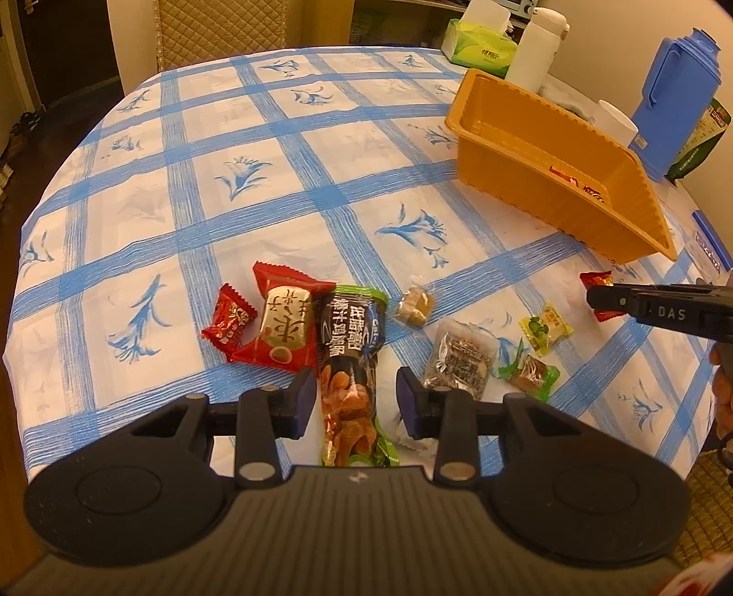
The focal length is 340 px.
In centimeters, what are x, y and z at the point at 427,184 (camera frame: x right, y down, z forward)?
(6.5, -9.9, 30.6)

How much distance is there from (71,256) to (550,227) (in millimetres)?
452

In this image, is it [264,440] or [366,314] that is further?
[366,314]

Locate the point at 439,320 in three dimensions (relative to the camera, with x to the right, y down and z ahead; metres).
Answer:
(0.056, 0.021, 0.231)

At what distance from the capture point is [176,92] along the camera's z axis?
0.360 metres

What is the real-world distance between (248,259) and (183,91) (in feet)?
1.045

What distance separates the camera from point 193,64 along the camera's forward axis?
0.818m

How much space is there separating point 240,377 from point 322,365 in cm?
5.1

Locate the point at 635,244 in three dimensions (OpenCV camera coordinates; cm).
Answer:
(27.7, -4.6, 25.6)

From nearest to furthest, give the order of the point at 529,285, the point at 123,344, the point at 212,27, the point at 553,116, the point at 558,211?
the point at 123,344 → the point at 529,285 → the point at 558,211 → the point at 553,116 → the point at 212,27

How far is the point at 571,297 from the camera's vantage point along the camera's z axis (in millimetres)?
262

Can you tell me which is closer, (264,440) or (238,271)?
(264,440)

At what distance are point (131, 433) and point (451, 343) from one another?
6.91 inches

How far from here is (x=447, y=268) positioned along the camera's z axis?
0.256 m

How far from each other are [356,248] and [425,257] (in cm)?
5.4

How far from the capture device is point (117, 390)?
0.171 metres

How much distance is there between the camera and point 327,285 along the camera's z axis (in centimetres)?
20.6

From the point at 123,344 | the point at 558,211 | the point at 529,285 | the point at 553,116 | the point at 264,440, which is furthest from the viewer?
the point at 553,116

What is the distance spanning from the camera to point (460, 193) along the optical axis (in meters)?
0.307

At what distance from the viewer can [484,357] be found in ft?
0.647

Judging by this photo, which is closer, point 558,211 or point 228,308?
point 228,308

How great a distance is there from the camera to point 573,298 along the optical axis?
0.261m

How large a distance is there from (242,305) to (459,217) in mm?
197
